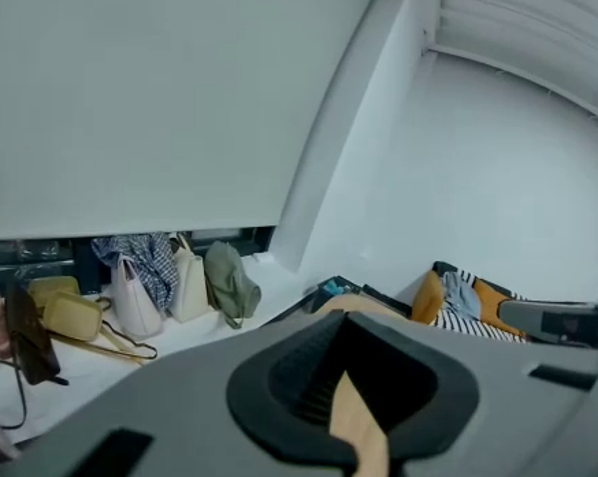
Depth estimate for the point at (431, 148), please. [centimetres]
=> roughly 153.4 centimetres
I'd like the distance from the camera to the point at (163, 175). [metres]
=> roughly 0.590 metres
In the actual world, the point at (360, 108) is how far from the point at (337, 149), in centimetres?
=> roughly 26.2 centimetres
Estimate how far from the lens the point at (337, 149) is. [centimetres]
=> roughly 100.7 centimetres
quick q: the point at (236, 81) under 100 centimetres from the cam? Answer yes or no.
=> yes
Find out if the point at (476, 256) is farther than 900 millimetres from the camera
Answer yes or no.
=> yes
